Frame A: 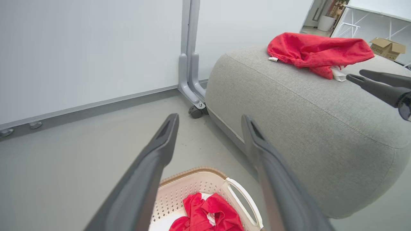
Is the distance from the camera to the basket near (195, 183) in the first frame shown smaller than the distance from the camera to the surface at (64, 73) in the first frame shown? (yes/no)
Yes
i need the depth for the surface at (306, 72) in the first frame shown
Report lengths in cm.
About 41.1 cm
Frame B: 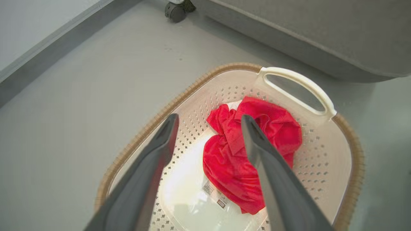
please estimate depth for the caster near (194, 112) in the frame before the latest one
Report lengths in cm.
About 71.0 cm
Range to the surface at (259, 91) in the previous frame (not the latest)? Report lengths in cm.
About 42.4 cm
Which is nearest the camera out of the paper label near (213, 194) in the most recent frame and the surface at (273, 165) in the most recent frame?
The surface at (273, 165) in the most recent frame
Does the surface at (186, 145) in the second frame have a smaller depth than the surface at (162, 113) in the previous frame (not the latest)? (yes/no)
Yes
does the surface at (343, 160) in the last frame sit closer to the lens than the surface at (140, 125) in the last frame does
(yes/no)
Yes
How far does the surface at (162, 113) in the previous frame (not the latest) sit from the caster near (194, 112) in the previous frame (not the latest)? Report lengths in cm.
About 15.1 cm
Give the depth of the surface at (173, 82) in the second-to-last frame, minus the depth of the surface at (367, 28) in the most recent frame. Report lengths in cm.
55.0 cm
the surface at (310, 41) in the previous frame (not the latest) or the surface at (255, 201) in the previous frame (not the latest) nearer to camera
The surface at (310, 41) in the previous frame (not the latest)
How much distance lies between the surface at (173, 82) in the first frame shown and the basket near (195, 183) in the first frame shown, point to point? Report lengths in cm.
About 51.6 cm
